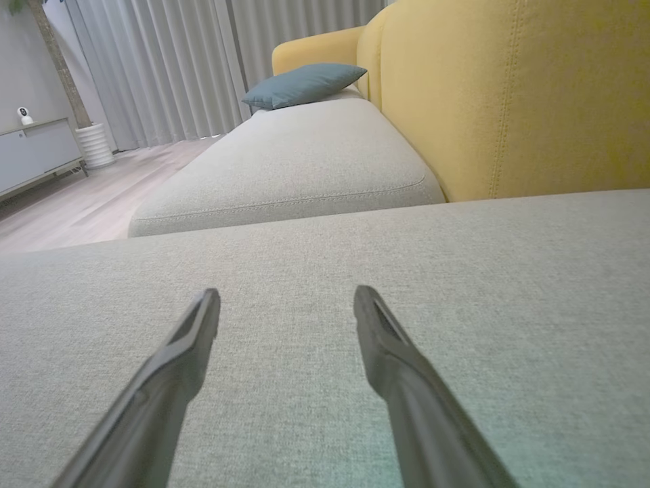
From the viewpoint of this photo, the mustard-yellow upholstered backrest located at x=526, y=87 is 413 millimetres away.
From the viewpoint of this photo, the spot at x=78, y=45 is 3254 millimetres away.
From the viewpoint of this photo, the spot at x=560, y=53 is 390 millimetres away.
